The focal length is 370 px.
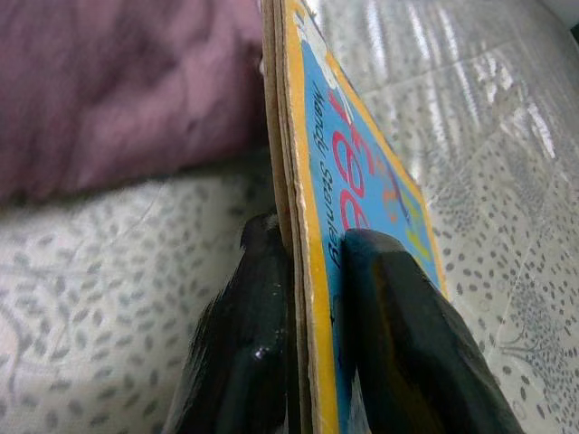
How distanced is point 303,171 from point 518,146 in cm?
45.1

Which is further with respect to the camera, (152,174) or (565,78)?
(565,78)

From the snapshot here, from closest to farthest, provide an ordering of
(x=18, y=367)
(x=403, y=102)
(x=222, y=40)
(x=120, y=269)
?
(x=18, y=367) < (x=120, y=269) < (x=222, y=40) < (x=403, y=102)

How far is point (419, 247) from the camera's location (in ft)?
0.664

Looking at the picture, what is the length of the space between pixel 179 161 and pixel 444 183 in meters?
0.217

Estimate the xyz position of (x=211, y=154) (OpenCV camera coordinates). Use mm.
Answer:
(-33, -26, 155)

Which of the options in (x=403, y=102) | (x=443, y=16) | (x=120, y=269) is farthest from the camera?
(x=443, y=16)

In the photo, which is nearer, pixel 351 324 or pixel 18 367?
pixel 351 324

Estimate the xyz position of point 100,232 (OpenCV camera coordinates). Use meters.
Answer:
(-0.067, 0.006, 0.130)

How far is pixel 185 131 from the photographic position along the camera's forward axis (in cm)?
13.6

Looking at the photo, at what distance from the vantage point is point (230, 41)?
0.522ft

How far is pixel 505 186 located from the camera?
35.6cm

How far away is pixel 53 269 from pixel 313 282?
0.311 feet

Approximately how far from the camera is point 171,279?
137 millimetres

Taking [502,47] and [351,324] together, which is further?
[502,47]

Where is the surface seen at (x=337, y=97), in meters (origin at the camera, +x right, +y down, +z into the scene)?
(0.020, -0.049, 0.153)

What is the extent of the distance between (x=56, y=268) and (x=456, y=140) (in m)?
0.327

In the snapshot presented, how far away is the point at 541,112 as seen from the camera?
58.9 centimetres

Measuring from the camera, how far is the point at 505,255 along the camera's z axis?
0.964ft

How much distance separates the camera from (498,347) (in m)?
0.234

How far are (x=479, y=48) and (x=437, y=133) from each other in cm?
30.9

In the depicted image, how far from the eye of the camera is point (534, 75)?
67.2cm

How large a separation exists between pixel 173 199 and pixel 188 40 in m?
0.061
